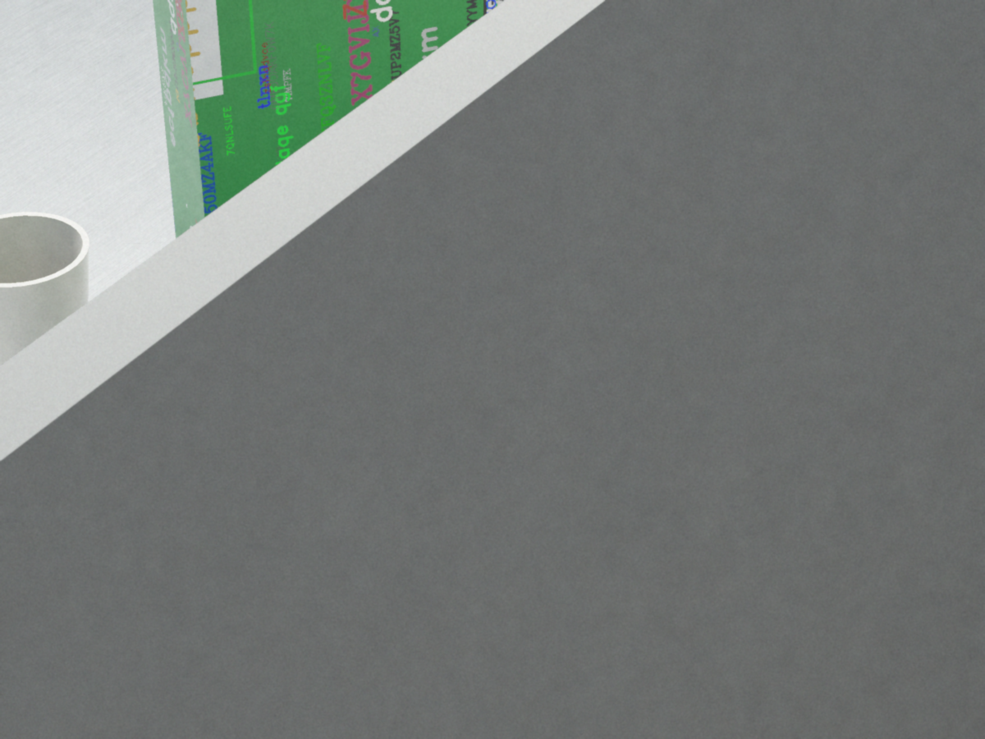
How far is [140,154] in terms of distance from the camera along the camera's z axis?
4.994 feet

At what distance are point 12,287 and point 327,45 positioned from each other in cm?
29.9

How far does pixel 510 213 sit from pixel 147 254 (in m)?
0.855

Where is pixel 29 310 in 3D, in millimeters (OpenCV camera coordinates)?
(-220, -28, 1239)

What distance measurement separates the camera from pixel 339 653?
58.8 cm

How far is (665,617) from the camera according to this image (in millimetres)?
753

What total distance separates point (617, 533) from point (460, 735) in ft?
0.264

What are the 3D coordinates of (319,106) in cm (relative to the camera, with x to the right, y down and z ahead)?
(-6.7, -10.1, 100.5)

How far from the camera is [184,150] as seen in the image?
40.13 inches

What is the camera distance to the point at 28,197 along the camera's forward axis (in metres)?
1.483

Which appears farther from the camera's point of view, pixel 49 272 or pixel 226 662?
pixel 49 272

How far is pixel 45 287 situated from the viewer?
4.049 feet

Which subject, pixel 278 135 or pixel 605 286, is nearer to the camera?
pixel 605 286

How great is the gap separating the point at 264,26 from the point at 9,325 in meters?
0.321

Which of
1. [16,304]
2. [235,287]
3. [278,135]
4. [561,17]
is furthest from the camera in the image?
[16,304]

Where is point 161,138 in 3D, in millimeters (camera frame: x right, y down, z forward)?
(-196, -136, 1538)

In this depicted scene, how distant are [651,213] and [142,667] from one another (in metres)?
0.207

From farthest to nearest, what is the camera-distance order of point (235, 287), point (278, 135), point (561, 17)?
1. point (278, 135)
2. point (561, 17)
3. point (235, 287)

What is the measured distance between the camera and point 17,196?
1.484 metres

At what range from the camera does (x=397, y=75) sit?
3.316ft

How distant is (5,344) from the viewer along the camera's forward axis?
1251 mm

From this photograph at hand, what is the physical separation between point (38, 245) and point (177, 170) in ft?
0.887
